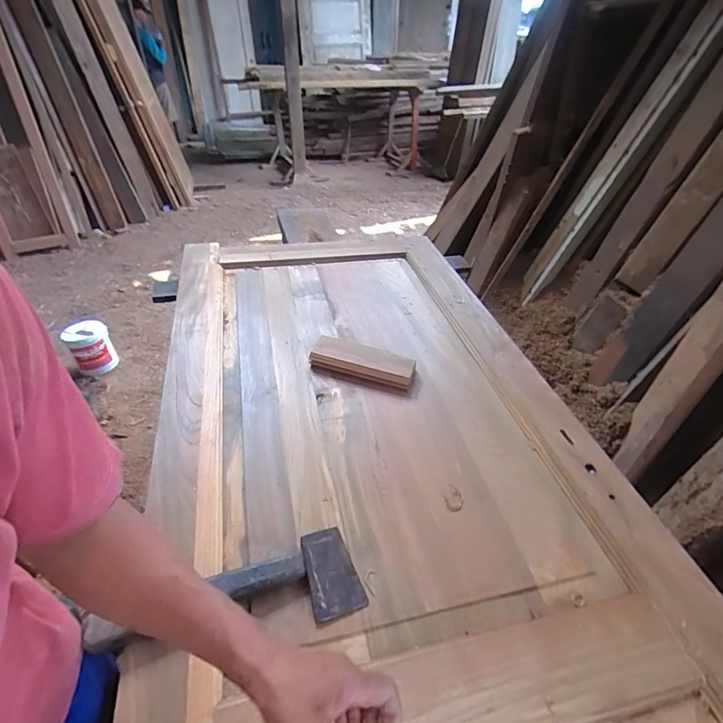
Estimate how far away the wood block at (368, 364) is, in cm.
97.2
